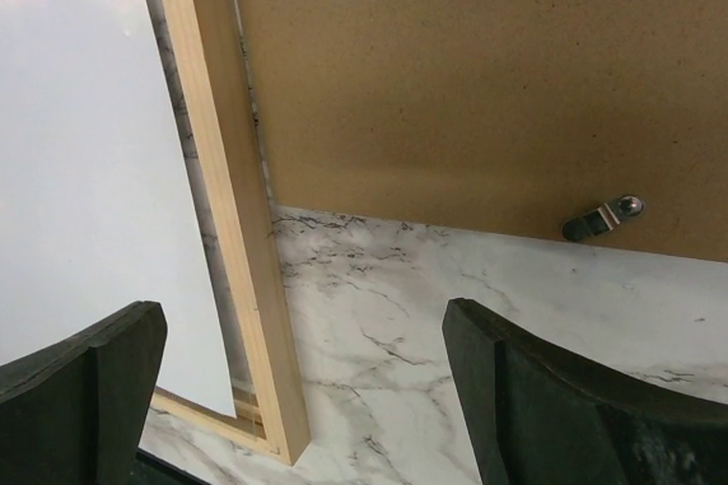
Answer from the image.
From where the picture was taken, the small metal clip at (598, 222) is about six inches away.
